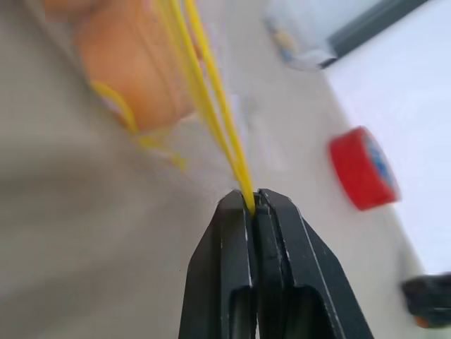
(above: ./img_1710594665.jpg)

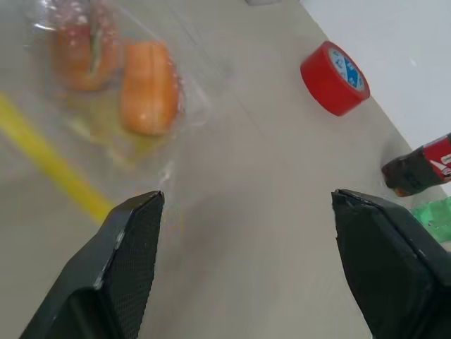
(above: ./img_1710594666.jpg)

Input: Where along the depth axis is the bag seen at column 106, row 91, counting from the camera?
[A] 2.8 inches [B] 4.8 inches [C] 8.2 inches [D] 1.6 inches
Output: C
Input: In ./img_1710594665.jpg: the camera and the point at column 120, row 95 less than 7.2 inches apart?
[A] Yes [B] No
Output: A
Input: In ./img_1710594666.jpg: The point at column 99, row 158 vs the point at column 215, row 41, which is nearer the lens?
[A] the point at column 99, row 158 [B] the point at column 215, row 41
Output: A
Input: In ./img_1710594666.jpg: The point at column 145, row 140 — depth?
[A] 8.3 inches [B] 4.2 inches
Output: A
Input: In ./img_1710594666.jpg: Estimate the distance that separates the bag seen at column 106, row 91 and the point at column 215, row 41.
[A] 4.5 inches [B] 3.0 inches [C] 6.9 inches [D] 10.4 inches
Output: C
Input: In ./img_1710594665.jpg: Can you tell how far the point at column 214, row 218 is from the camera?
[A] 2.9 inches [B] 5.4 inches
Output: A
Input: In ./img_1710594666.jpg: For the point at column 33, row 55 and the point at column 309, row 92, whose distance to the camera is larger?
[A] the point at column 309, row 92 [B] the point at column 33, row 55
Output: A
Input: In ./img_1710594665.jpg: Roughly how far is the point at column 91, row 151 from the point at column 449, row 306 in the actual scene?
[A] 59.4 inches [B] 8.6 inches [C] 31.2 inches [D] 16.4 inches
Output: D
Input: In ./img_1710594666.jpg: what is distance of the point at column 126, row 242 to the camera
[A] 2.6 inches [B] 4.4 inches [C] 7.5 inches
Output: A
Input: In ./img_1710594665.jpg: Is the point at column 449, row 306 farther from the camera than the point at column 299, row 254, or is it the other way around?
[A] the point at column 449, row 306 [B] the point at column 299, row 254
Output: A
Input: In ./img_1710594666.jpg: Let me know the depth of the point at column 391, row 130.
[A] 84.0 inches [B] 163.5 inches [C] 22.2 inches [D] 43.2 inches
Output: C
